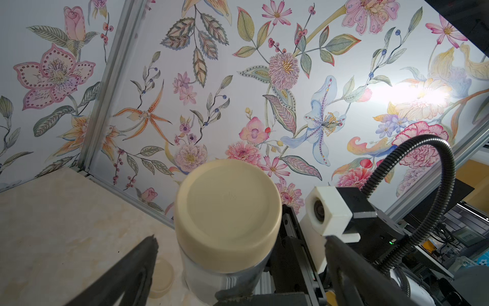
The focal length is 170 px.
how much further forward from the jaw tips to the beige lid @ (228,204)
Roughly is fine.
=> The along-axis distance from the fingertips to the beige lid @ (228,204) works out to 3 centimeters.
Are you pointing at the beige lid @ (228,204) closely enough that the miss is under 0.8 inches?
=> Yes
